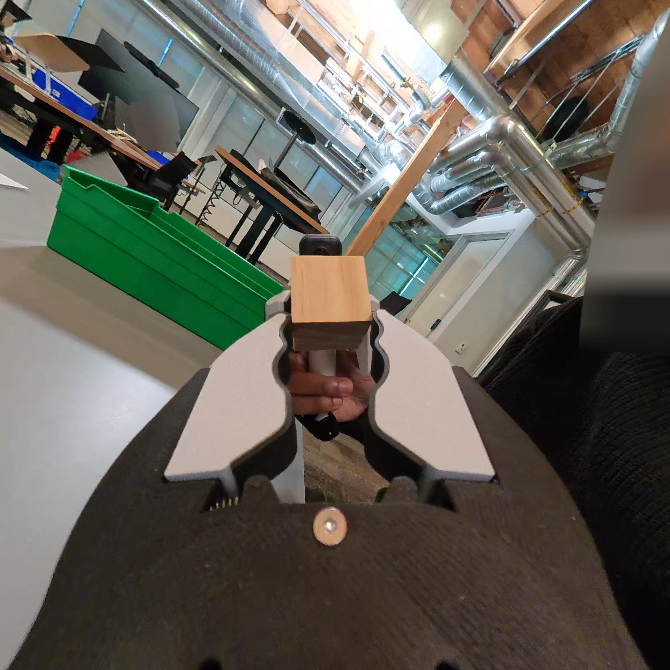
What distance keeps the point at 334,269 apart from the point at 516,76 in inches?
142.90

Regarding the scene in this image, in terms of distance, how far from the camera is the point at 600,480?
0.706 feet

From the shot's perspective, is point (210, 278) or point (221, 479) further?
point (210, 278)

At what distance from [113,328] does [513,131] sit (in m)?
2.817

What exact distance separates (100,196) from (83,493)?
13.22 inches

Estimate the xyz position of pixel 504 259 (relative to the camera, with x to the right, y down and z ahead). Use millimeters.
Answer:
(1797, -796, 2975)

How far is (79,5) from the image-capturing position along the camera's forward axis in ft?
15.438

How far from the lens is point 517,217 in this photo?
10.164 ft

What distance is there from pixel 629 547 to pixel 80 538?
294 millimetres

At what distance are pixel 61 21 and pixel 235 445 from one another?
8.318 metres

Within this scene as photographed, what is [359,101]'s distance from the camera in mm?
4048

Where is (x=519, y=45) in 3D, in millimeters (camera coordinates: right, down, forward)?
(1397, -2199, 2133)

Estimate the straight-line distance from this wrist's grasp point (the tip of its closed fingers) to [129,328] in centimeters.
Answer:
29.1

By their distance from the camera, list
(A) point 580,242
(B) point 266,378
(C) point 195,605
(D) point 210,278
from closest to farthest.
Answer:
(C) point 195,605
(B) point 266,378
(D) point 210,278
(A) point 580,242

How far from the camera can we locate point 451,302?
355.5cm

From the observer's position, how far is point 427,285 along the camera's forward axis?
410.3 centimetres

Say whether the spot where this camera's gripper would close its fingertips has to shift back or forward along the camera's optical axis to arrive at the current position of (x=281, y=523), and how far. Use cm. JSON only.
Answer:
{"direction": "back", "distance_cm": 9.4}

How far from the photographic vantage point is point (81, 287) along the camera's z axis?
0.328 metres

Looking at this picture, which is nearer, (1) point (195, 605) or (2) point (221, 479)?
(1) point (195, 605)

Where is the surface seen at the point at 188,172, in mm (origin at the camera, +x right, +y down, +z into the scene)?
(-1640, -1820, 3156)

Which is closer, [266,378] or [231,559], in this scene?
[231,559]

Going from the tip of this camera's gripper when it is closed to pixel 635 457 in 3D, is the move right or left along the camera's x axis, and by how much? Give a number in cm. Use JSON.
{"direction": "right", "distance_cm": 22.1}

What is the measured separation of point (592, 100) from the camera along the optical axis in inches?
92.51

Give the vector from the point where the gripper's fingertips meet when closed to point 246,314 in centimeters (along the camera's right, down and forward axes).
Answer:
(-12.2, -1.8, 24.8)

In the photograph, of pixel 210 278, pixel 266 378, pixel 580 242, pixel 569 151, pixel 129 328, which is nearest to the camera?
pixel 266 378

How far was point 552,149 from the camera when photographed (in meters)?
2.149

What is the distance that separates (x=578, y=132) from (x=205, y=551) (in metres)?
3.730
